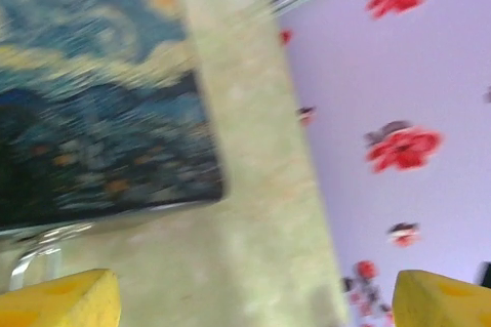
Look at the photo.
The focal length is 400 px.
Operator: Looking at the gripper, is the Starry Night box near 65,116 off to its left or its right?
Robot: Left, judging by the image.
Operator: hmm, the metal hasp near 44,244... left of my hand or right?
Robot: The metal hasp near 44,244? left.
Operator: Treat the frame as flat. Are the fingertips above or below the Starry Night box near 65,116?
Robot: In the frame, the fingertips are below the Starry Night box near 65,116.
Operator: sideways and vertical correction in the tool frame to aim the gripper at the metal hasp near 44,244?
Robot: Shift 3.7 inches to the left and 2.1 inches down.
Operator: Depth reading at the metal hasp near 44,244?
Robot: 6.9 inches or so.
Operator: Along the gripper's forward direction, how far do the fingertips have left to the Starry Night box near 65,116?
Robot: Still 3.7 inches.
